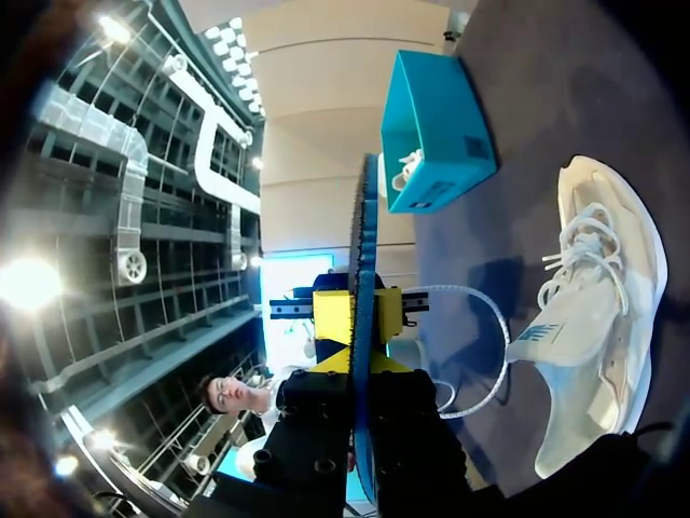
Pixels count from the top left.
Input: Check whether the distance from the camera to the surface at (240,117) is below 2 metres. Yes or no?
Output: no
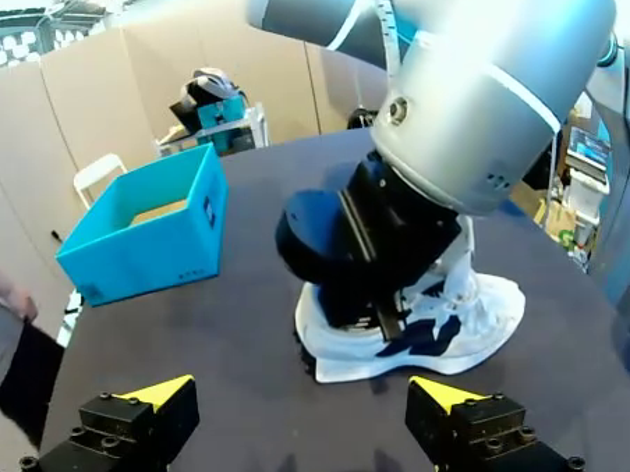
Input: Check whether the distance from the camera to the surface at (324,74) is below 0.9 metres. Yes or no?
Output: no
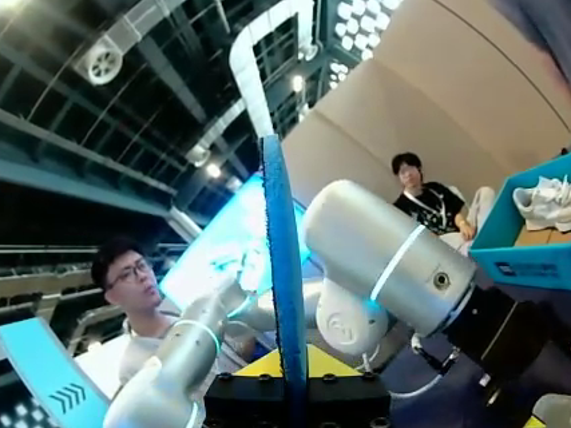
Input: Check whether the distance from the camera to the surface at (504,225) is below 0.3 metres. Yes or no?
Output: no
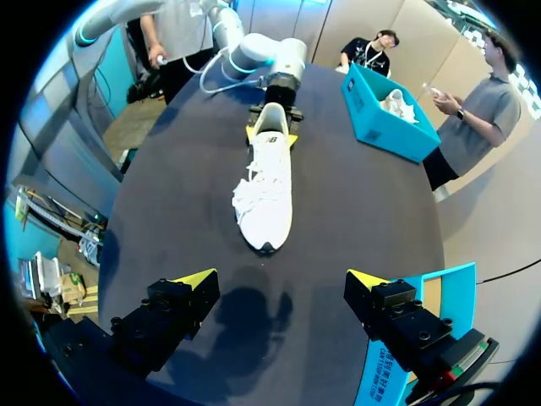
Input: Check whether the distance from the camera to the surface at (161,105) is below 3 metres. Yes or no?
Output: yes
